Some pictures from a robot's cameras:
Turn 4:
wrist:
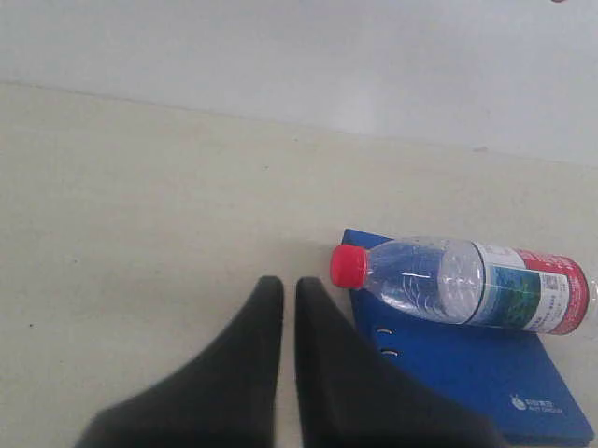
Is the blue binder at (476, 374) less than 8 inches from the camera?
nope
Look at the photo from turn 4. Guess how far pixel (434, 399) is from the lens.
Estimated at 2.3 inches.
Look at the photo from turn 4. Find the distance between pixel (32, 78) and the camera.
About 25.3 inches from the camera.
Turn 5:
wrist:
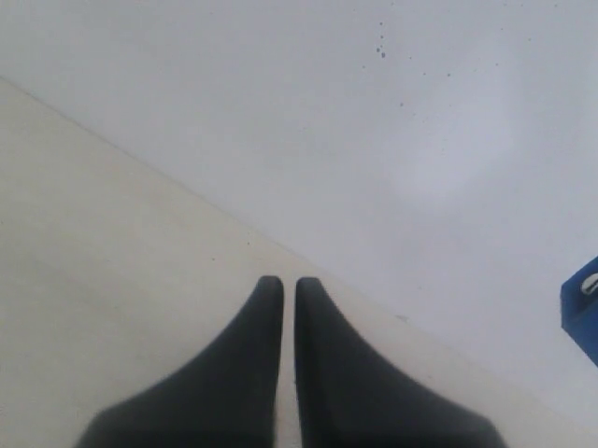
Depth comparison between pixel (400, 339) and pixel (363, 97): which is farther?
Pixel (400, 339), it's more distant.
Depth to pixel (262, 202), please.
About 27.1 inches.
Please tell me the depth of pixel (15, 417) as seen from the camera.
I'd say 11.5 inches.
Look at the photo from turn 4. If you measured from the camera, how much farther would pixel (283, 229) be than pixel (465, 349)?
By about 4.6 inches.
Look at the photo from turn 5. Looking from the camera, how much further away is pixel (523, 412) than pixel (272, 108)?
5.1 inches more distance.
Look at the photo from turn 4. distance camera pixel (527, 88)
Roughly 26.1 inches.
